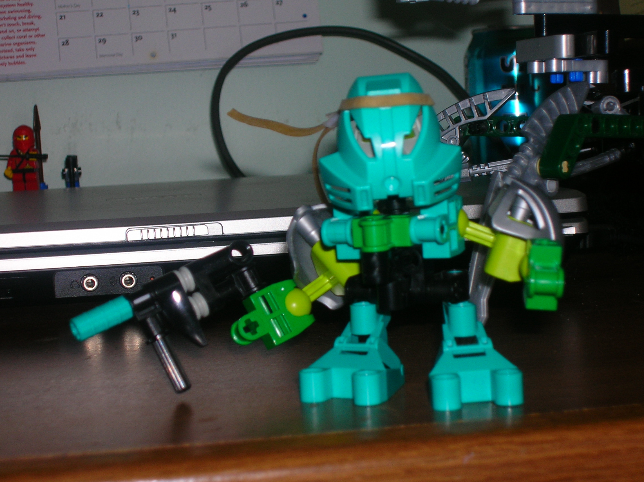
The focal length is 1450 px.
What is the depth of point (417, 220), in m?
0.370
